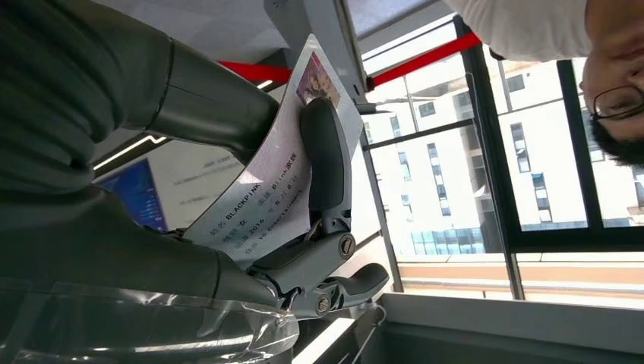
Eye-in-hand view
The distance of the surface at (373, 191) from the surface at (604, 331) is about 247 cm.
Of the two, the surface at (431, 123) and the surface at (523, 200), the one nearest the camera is the surface at (523, 200).
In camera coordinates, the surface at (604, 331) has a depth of 247 cm.
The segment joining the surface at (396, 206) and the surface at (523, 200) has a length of 142 cm.
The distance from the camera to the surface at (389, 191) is 414 cm.
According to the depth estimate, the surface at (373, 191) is 412 cm from the camera.
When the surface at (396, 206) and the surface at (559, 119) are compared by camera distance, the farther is the surface at (396, 206).
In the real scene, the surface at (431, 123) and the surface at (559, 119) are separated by 119 cm, point to point.
